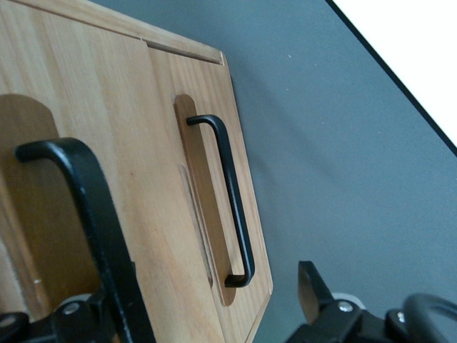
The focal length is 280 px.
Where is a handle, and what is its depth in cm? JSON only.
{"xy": [73, 157], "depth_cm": 11.0}
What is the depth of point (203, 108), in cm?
27.9
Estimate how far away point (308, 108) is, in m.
0.33
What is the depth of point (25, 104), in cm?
12.3
